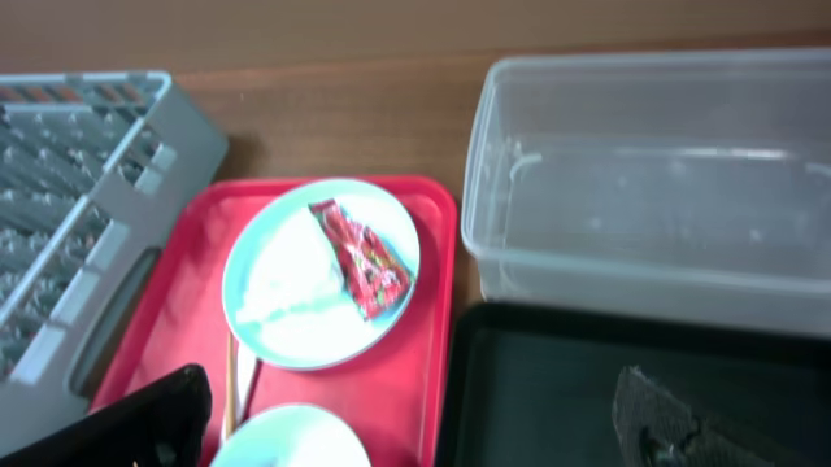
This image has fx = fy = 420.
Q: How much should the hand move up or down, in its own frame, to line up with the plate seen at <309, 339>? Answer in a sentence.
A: It's 6.3 in down.
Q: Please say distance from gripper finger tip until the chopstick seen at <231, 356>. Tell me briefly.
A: Around 12.5 in, I'd say.
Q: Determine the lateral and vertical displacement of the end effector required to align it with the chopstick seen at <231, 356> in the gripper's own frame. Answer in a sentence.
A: You'd move 6.2 in left and 7.0 in down.
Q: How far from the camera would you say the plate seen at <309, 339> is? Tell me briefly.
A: Maybe 14.1 in.
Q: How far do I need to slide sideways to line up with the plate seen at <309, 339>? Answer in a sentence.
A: That's 3.5 in left.
